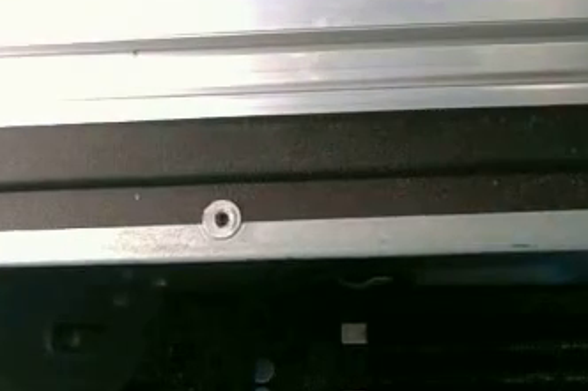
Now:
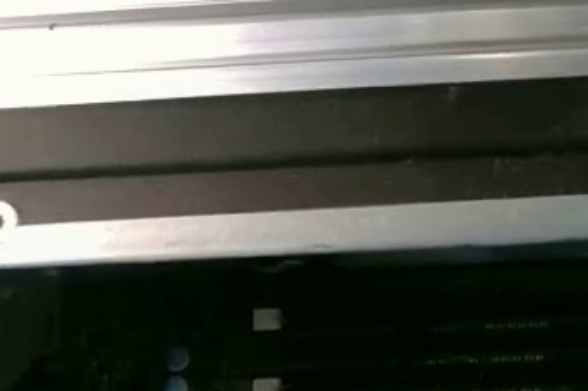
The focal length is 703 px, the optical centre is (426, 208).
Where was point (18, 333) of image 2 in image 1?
[129, 339]
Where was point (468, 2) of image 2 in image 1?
[538, 35]
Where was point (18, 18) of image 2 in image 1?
[106, 43]
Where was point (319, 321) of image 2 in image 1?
[399, 337]
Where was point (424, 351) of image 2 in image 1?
[501, 369]
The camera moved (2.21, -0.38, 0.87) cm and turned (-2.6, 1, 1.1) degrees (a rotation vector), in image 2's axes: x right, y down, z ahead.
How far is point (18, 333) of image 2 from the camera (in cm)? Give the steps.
Match in image 1: (129, 339)
Lens distortion: small
Without the rotation = (129, 339) rotated by (2.6, -1, -1.1) degrees = (119, 313)
Parallax in x = 119 - 18 = 101 px
Pixels from centre = 119 - 426 = -307 px
Depth = (focal length · move right - pixels from centre · move ahead) / parallax = (703 · 2.21 - (-307) · 0.87) / 101 = (1553.63 - (-267.09)) / 101 = 1820.72 / 101 = 18.0 cm
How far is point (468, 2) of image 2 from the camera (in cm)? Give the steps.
Match in image 1: (538, 35)
Lens distortion: small
Without the rotation = (538, 35) rotated by (2.6, -1, -1.1) degrees = (523, -1)
Parallax in x = 523 - 468 = 55 px
Pixels from centre = 523 - 426 = 97 px
Depth = (focal length · move right - pixels from centre · move ahead) / parallax = (703 · 2.21 - 97 · 0.87) / 55 = (1553.63 - 84.39) / 55 = 1469.24 / 55 = 26.7 cm
